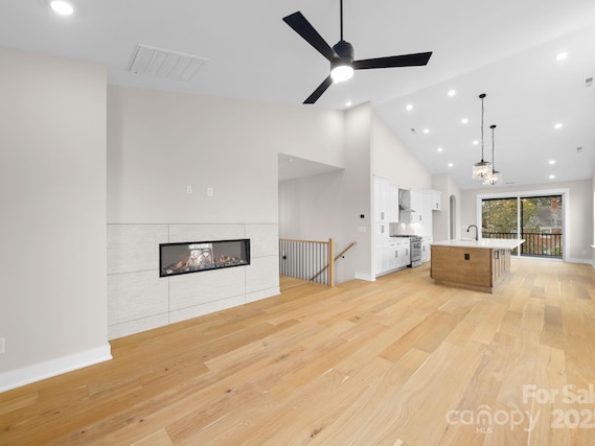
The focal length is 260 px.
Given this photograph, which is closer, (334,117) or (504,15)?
(504,15)

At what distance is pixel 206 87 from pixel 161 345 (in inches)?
125

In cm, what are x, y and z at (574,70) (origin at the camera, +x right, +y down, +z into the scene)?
(456, -251, 433)

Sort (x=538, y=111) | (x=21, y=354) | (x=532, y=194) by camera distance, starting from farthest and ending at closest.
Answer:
(x=532, y=194), (x=538, y=111), (x=21, y=354)

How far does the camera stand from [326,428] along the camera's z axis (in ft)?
5.38

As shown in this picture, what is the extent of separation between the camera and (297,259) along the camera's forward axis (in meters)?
6.74

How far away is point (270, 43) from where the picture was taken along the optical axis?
2.80 m

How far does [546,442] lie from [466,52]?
4.30 meters

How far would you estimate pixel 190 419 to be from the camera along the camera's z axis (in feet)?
5.69

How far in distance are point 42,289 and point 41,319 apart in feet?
0.85

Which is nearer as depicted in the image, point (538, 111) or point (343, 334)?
point (343, 334)

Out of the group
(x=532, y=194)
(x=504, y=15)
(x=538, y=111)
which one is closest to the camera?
(x=504, y=15)

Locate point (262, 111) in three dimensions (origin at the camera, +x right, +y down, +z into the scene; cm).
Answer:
(-57, -186, 434)

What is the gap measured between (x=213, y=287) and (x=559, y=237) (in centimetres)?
1125

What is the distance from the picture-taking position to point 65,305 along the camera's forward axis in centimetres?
241

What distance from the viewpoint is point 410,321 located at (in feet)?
11.0

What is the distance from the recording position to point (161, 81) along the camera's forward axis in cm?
312

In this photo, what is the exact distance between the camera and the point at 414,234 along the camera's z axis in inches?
319

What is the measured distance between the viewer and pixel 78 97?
2.50 meters

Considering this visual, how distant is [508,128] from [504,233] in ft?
17.0

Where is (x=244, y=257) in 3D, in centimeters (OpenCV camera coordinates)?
(-85, 55, 416)

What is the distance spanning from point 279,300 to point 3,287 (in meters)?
3.11

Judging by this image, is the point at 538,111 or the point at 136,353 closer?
the point at 136,353
